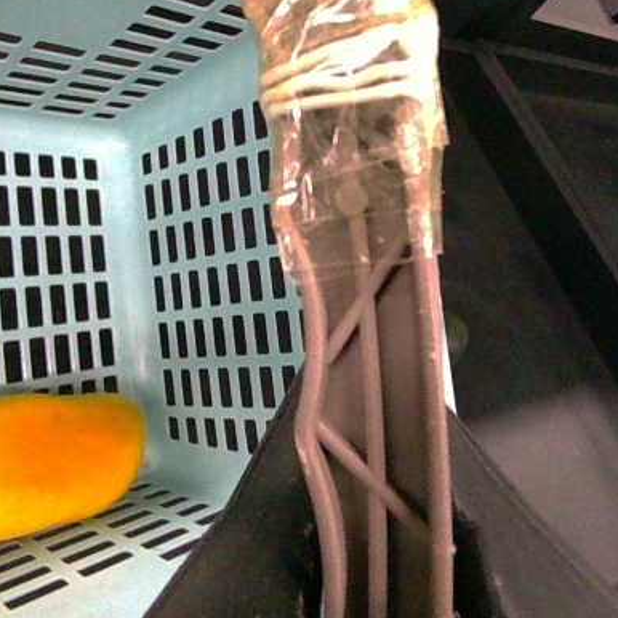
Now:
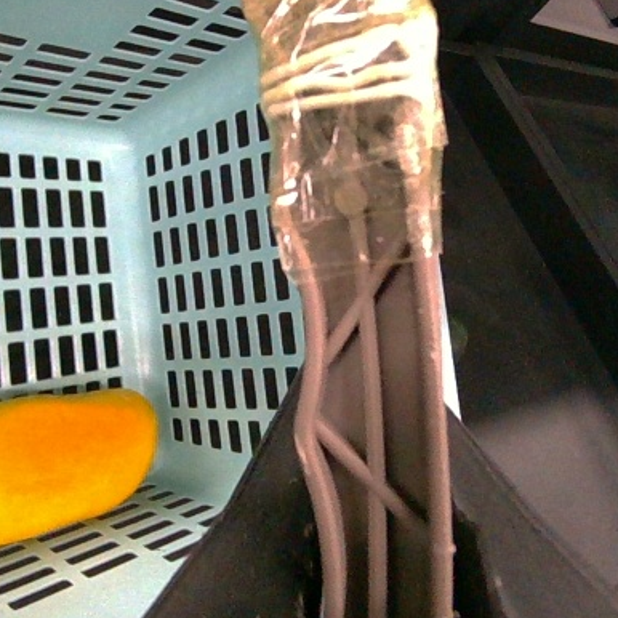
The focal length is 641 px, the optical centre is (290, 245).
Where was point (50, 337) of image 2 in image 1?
[45, 335]
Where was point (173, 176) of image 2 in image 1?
[169, 175]
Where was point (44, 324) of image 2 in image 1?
[39, 322]
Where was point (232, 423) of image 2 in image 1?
[229, 421]
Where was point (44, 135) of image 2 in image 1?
[39, 133]
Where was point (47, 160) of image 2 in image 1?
[42, 158]
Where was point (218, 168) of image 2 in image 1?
[214, 167]
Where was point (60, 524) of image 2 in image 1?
[54, 522]
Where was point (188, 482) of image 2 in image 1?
[184, 481]
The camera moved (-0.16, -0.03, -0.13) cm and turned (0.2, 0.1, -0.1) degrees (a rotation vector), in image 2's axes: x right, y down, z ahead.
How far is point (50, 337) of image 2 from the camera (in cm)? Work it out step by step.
In image 1: (45, 335)
Lens distortion: small
Without the rotation = (45, 335) rotated by (-0.2, -0.1, 0.1) degrees = (43, 337)
Shift in x = 43 - 50 = -7 px, too small to triangulate
Estimated depth ~ 33.2 cm
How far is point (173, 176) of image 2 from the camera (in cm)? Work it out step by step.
In image 1: (169, 175)
Lens distortion: small
Without the rotation = (169, 175) rotated by (-0.2, -0.1, 0.1) degrees = (168, 177)
Shift in x = 168 - 173 = -5 px, too small to triangulate
Estimated depth ~ 34.9 cm
